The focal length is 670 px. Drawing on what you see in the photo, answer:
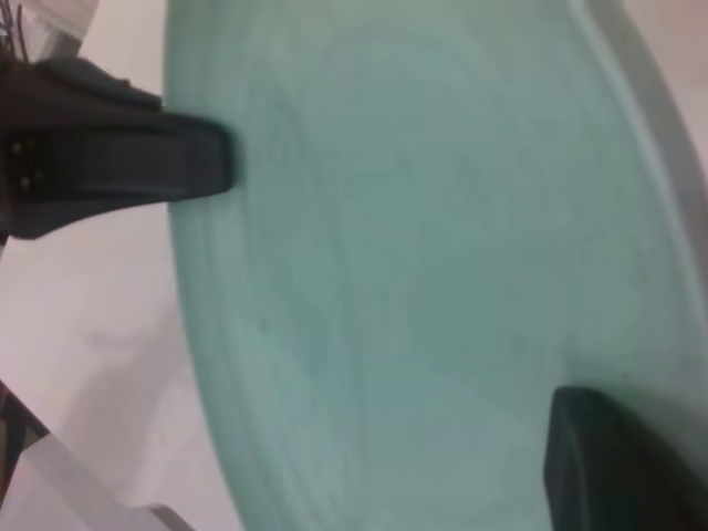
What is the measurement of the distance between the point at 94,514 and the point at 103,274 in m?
0.21

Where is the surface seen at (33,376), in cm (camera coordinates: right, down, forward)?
(-30.6, 10.3, 66.2)

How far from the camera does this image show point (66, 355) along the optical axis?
0.63 meters

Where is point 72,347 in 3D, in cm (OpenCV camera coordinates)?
(-25.5, 7.1, 62.7)

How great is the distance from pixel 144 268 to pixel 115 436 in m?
0.14

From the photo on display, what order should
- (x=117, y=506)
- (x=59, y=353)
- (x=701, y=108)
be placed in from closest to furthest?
(x=701, y=108) → (x=117, y=506) → (x=59, y=353)

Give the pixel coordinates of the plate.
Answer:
(420, 267)

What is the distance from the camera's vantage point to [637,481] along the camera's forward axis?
0.306 ft

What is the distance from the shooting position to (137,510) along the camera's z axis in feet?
1.63

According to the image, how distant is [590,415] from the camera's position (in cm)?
11.1

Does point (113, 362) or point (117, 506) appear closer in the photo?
point (117, 506)

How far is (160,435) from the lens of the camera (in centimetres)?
50.6

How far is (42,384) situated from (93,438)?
122mm

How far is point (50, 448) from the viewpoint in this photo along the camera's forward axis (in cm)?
60.4

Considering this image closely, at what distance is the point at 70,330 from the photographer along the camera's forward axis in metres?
0.64

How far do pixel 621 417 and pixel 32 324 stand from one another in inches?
27.15

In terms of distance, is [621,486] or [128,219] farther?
[128,219]

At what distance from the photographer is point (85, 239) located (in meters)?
0.67
